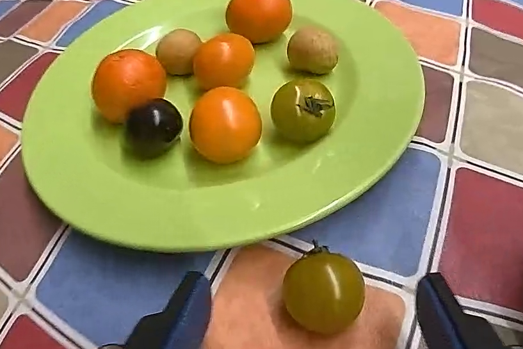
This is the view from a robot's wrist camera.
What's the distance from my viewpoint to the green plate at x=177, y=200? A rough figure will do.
Around 0.15 meters

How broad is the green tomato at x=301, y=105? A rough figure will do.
Around 0.03 meters

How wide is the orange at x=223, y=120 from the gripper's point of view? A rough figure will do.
Around 0.03 meters

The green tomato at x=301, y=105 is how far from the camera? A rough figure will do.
Around 0.16 meters

